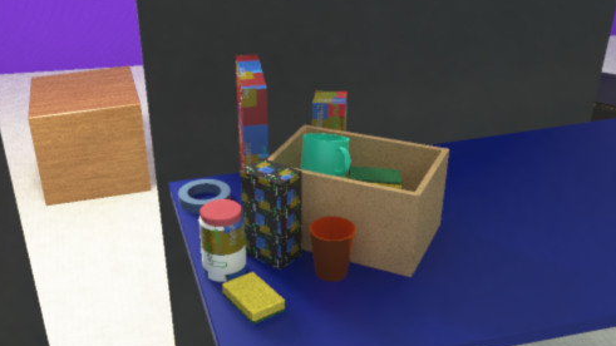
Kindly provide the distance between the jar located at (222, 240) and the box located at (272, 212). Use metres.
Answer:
Approx. 0.11 m
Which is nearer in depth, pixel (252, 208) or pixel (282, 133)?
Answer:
Pixel (252, 208)
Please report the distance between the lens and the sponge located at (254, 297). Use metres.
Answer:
Approx. 1.21 m
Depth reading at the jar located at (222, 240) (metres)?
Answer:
Approx. 1.24 m
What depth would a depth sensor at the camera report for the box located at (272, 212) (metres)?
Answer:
Approx. 1.28 m
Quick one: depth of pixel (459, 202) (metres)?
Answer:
Approx. 1.56 m
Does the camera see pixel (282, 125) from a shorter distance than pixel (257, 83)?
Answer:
No
